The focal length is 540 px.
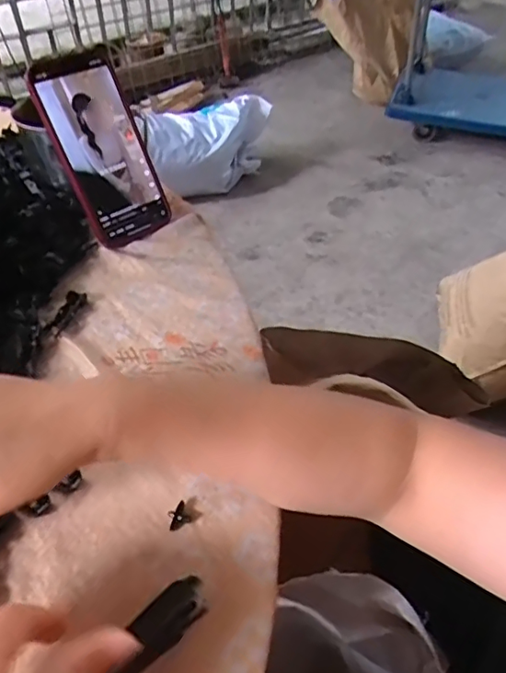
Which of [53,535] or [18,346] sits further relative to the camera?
[18,346]

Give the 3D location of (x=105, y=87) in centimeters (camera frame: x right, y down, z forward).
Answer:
(-12.4, -20.9, 45.2)

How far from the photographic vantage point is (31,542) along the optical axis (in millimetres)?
313

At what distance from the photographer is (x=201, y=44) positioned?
1.602 metres

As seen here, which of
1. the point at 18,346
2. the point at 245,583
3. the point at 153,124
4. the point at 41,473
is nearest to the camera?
the point at 41,473

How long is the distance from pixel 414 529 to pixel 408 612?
21.9cm

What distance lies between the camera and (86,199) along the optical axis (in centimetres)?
46.2

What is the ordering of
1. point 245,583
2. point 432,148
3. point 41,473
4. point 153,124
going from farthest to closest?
point 432,148
point 153,124
point 245,583
point 41,473

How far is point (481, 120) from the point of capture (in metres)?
1.746

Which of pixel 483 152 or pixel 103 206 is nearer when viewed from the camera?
pixel 103 206

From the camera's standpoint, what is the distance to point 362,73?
1.341 m

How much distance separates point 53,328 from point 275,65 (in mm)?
1427

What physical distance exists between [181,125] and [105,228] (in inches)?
40.82

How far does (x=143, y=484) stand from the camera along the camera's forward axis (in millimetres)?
337

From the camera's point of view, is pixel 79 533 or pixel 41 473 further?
pixel 79 533

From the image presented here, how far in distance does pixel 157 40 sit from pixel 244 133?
492 millimetres

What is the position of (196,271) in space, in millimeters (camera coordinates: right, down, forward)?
(-49, -56, 462)

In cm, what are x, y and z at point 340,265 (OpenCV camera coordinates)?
(23.3, -18.9, 143.0)

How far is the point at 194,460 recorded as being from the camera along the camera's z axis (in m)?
0.309

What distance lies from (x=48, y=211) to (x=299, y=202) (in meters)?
1.119

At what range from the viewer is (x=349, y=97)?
1.447 meters

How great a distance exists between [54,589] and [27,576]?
0.018 m

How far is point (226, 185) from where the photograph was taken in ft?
4.979
